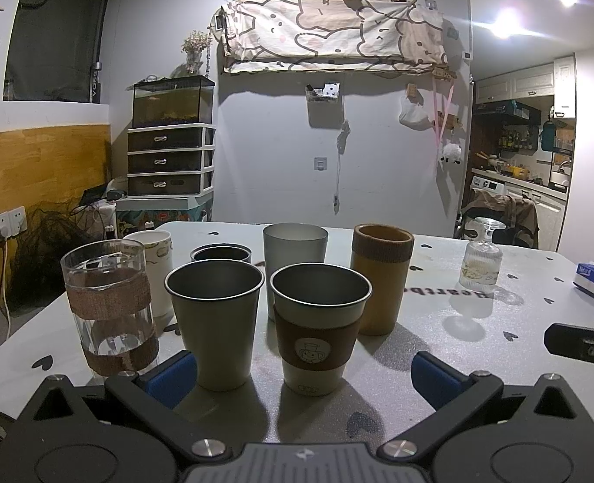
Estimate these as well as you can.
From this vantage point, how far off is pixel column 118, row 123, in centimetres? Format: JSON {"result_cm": 134.9}
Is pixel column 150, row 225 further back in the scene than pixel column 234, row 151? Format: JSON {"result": false}
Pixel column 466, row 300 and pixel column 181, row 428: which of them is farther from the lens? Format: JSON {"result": "pixel column 466, row 300"}
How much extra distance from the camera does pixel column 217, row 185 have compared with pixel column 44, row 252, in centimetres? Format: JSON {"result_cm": 65.5}
